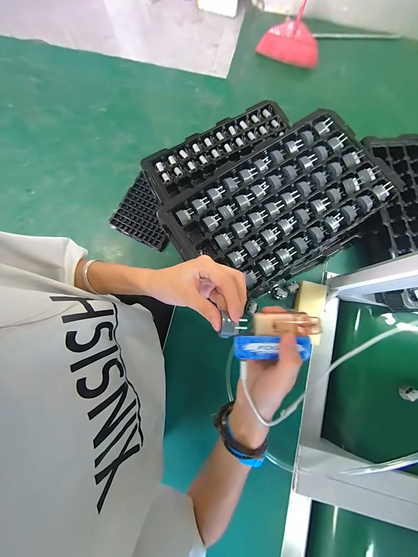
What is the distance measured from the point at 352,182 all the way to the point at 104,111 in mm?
1856

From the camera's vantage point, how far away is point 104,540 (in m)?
0.182

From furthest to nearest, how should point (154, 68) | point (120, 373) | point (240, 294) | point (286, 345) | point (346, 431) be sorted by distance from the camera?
point (154, 68) → point (346, 431) → point (120, 373) → point (240, 294) → point (286, 345)

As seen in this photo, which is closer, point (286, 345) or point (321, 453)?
point (286, 345)

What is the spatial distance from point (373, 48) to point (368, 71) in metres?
0.106

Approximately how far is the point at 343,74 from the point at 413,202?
5.471ft

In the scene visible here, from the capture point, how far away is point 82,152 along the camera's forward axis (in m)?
1.478

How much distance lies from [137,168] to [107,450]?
1570 mm

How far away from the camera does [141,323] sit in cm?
37.1

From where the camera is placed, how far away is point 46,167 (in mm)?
1387

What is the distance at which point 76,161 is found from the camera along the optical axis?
4.617 feet

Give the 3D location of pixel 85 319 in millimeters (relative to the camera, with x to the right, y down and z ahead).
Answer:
(-145, 48, 238)

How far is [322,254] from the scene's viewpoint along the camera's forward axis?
1.374 ft

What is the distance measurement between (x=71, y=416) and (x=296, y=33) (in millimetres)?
2316

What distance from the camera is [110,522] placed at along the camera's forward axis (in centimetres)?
19.4

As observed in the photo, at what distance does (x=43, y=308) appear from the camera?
20.2cm

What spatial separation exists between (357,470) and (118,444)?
396 millimetres

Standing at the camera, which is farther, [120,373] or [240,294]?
[120,373]

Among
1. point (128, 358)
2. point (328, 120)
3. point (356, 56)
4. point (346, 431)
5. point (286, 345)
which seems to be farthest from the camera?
point (356, 56)

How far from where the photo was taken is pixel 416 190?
40.9 centimetres

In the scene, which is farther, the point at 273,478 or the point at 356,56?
the point at 356,56

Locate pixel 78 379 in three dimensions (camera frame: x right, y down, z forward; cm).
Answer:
(-13.5, 10.5, 21.1)

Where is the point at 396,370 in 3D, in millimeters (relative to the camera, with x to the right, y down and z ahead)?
(430, 211, 465)
